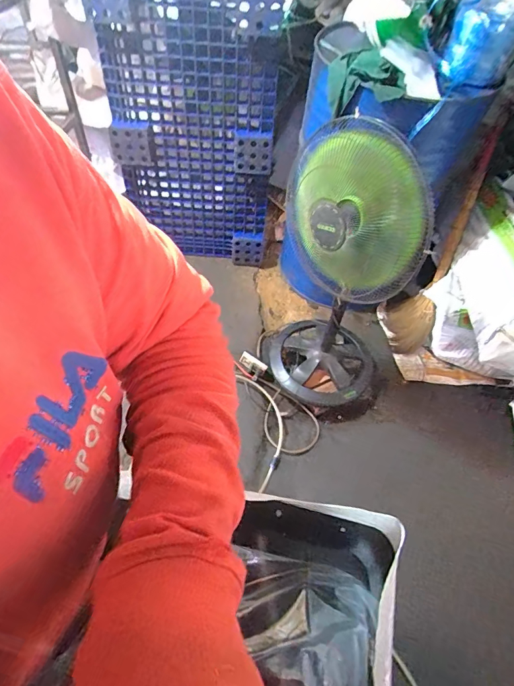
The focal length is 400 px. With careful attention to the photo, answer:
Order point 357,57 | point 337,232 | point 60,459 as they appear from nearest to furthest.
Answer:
point 60,459
point 337,232
point 357,57

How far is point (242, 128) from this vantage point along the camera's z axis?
5.095 ft

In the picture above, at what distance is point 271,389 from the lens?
5.021 feet

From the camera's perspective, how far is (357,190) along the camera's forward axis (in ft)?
3.257

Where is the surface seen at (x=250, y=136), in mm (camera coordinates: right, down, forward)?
(-27, -797, 1538)

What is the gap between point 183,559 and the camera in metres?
0.179

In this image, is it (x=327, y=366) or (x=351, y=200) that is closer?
(x=351, y=200)

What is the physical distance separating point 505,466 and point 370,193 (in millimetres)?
1055

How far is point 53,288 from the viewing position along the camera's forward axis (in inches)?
7.60

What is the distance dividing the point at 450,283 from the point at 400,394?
479mm

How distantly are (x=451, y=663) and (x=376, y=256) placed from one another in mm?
1053

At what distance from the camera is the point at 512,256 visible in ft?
4.537

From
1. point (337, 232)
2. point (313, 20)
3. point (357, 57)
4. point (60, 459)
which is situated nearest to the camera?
point (60, 459)

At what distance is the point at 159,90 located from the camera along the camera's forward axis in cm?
145.3

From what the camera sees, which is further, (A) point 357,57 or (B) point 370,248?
(A) point 357,57

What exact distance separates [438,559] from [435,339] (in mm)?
860

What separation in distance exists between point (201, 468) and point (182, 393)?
0.055 m

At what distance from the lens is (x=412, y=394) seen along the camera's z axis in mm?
1595

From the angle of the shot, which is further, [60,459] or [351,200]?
[351,200]

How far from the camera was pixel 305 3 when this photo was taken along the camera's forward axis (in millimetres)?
1430

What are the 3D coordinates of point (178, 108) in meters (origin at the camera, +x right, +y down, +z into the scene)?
(-0.297, -0.889, 1.512)

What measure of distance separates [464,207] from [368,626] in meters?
1.656

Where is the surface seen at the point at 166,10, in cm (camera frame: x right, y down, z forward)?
(-29.7, -109.7, 131.4)
